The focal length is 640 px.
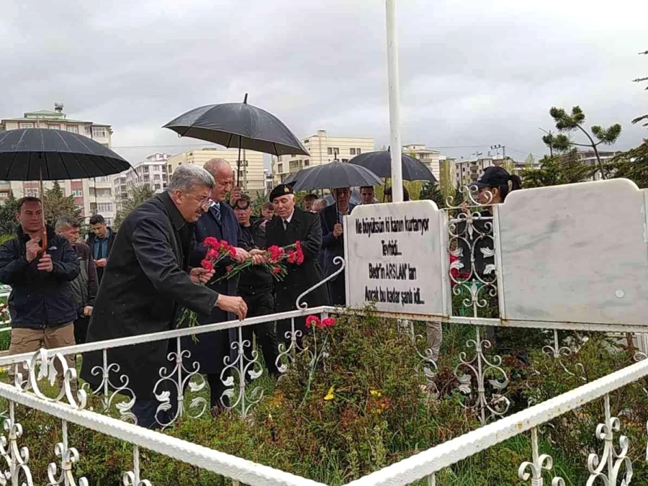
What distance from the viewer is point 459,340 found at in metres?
5.22

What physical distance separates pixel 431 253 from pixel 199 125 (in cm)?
243

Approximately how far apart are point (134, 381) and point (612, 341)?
2.69 m

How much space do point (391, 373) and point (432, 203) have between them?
971 millimetres

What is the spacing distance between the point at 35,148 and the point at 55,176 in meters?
0.92

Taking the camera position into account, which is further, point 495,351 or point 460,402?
point 495,351

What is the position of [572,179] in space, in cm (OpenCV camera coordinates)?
(332, -85, 866)

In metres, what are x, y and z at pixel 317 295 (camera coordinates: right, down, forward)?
(-0.05, 0.40, 4.92)

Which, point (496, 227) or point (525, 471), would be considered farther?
point (496, 227)

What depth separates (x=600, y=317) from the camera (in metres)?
2.96

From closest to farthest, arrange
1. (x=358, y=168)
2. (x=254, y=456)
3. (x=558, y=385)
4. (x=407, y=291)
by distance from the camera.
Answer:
(x=254, y=456) < (x=558, y=385) < (x=407, y=291) < (x=358, y=168)

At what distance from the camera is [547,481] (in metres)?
2.81

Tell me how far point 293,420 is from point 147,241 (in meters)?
1.13

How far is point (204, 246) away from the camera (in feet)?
12.8

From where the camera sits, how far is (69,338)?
491 cm

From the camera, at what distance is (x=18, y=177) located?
4876 mm

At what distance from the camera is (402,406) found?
10.4 ft

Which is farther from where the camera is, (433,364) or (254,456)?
(433,364)

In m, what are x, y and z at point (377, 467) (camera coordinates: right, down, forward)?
(0.21, 0.86, 2.47)

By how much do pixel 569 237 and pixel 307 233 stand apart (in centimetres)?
252

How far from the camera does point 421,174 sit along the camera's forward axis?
301 inches

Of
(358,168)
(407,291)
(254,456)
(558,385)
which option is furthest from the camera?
(358,168)

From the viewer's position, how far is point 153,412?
348cm
